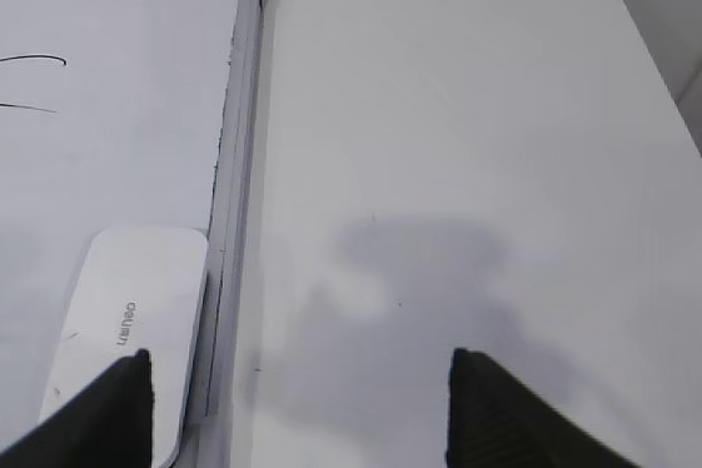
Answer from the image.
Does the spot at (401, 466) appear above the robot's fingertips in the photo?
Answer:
No.
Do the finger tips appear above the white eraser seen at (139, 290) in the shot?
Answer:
No.
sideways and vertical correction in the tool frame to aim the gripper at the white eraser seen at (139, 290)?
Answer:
76 mm left, 65 mm down.
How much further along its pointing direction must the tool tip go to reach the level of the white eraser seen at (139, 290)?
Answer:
175 mm.
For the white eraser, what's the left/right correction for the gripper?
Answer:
76 mm left.
